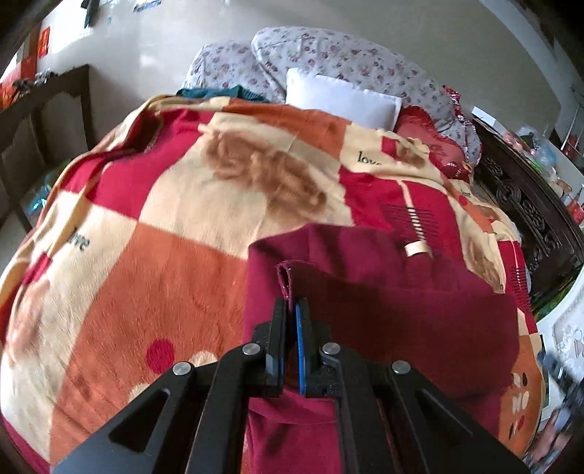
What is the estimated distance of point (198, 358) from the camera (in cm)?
16.9

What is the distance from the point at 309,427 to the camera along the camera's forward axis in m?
0.14

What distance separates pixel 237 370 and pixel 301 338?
1.18 inches

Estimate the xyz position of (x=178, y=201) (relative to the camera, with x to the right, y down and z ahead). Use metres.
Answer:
(-0.124, -0.048, 0.223)

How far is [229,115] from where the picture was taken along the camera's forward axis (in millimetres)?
347

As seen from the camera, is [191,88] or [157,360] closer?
[157,360]

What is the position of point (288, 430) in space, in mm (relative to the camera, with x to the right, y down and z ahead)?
(-2, 153, 139)

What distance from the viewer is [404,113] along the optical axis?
0.67 meters

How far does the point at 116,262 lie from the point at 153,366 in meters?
0.12

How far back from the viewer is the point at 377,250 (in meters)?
0.23

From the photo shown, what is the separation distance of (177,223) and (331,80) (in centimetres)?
71.6

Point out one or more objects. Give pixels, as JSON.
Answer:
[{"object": "dark maroon knit garment", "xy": [401, 309]}]

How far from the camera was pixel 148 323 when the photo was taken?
170mm

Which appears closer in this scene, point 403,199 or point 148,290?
point 148,290

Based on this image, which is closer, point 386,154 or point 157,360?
point 157,360

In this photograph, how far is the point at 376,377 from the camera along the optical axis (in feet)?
0.22

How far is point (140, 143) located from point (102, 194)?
0.16 meters

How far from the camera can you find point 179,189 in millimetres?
228
